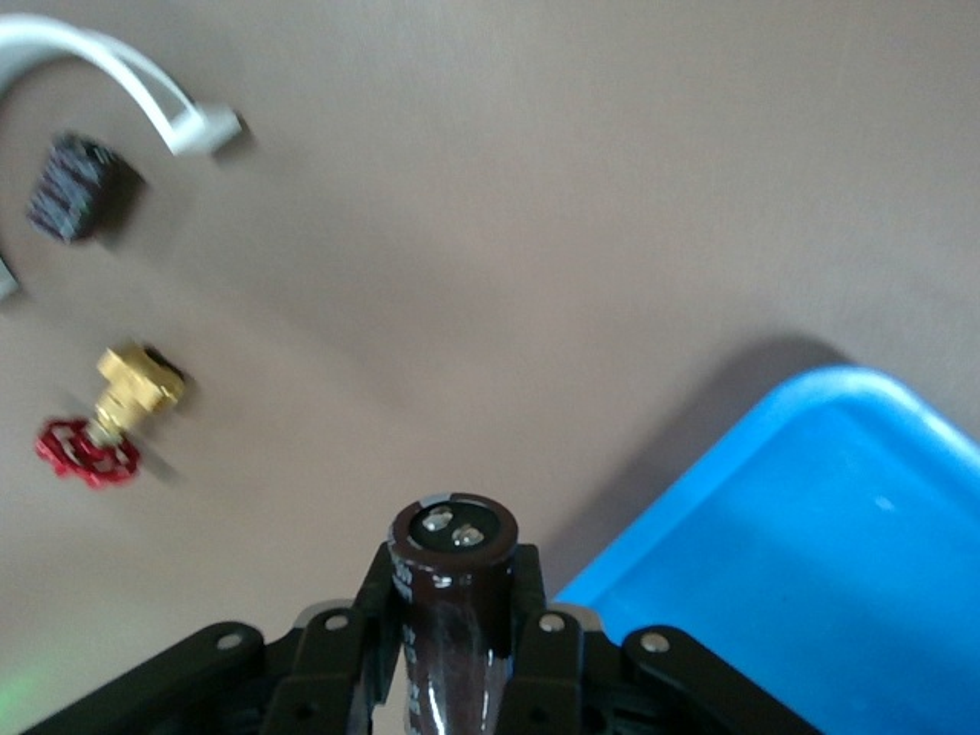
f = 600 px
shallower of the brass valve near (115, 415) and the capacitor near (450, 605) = capacitor
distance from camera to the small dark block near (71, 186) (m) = 0.28
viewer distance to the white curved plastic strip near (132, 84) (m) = 0.26
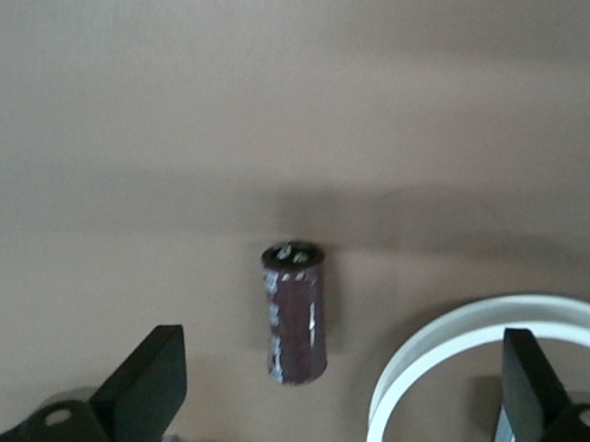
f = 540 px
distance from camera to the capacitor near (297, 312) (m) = 0.24
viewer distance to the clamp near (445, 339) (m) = 0.25
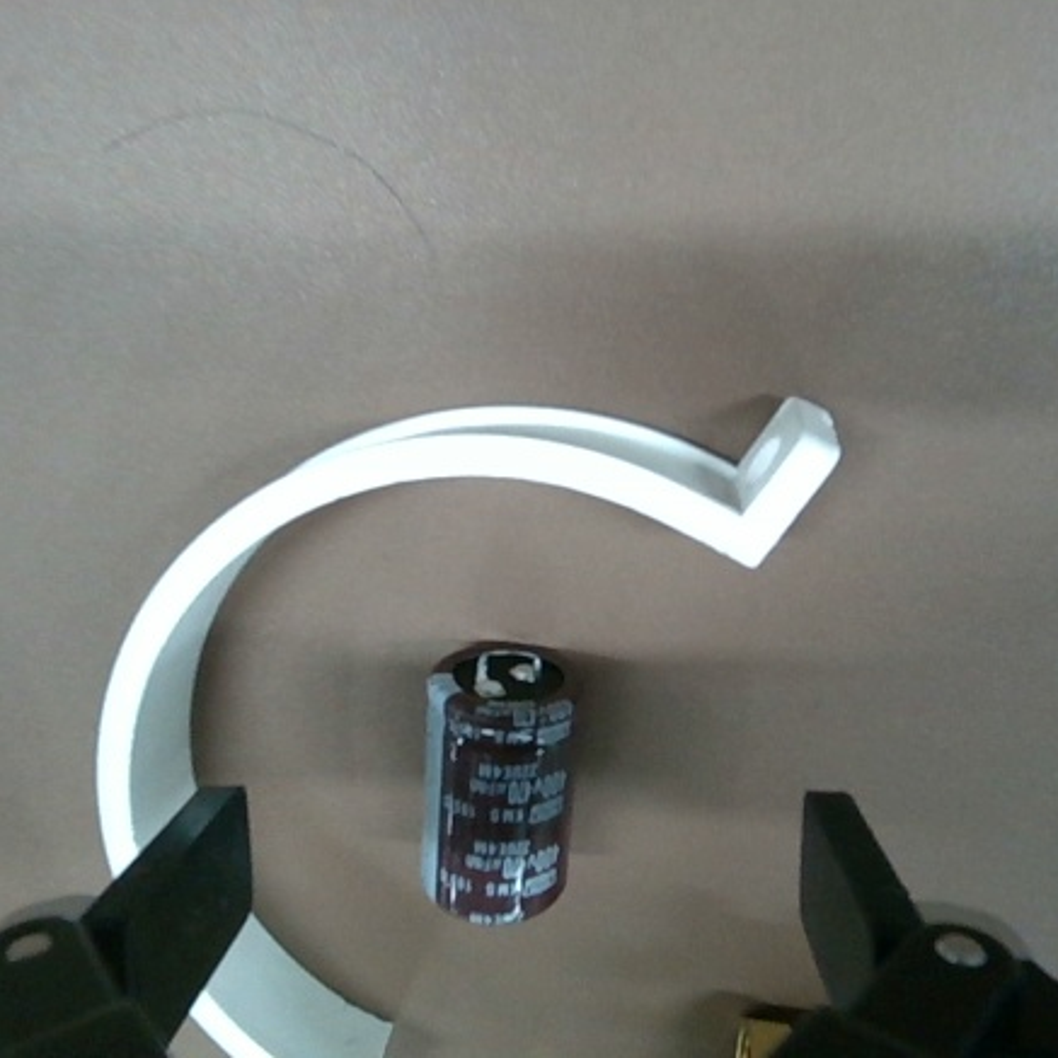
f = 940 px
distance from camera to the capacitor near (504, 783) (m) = 0.17
